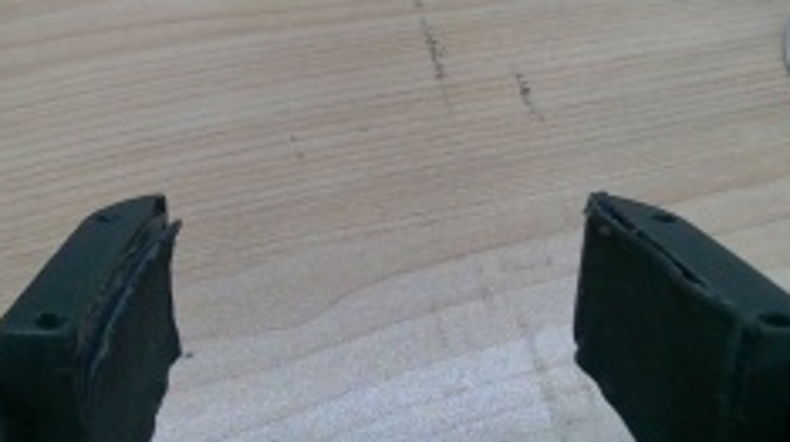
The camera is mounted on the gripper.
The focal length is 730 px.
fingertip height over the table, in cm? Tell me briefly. The tool tip's height over the table is 6.2 cm.
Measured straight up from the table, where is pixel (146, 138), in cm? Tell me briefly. Relative to the table, the height of pixel (146, 138) is 0.0 cm.
